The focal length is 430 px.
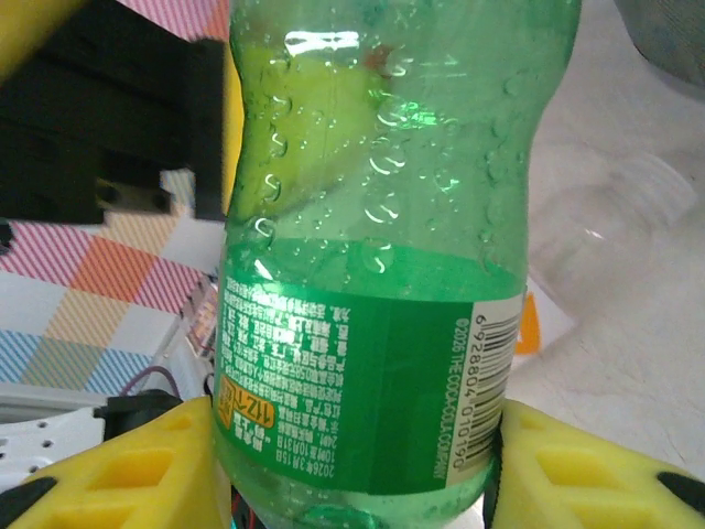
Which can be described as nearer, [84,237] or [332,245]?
[332,245]

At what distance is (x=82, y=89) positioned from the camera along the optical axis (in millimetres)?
120

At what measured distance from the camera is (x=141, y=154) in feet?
0.453

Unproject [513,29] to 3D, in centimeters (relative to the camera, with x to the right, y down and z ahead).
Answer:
(2.6, -3.7, 6.7)

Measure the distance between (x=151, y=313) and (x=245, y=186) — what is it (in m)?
0.662

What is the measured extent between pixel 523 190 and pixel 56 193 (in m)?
0.113

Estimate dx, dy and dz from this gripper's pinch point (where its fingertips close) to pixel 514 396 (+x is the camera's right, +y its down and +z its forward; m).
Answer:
(0.107, 0.049, 0.185)

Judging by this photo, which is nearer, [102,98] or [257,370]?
[257,370]

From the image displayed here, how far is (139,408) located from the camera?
363 millimetres

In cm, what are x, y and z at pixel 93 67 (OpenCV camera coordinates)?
(-7.1, -5.5, 12.0)

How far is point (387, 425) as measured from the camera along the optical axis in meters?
0.067

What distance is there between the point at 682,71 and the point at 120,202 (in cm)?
30.5

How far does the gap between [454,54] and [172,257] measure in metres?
0.635

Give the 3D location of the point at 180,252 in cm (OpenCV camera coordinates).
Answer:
(-24.8, -2.0, 63.9)

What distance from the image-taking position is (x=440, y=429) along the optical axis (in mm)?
69

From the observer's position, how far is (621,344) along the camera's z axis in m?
0.244

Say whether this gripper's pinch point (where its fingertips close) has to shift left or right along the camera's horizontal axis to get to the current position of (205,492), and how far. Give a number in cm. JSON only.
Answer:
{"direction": "left", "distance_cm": 2.7}

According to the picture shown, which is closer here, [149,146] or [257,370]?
[257,370]

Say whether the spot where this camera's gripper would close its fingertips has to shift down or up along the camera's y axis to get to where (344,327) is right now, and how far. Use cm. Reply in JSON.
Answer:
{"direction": "up", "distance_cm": 2.6}

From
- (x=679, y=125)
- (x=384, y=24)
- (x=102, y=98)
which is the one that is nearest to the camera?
(x=384, y=24)

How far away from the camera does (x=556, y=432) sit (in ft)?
0.247

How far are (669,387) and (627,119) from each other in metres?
0.172

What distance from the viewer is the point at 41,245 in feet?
1.779

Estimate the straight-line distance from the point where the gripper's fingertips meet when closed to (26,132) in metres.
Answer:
0.107

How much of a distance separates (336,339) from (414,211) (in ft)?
0.075

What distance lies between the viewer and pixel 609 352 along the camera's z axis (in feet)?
0.812

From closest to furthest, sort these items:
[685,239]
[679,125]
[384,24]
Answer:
[384,24], [685,239], [679,125]
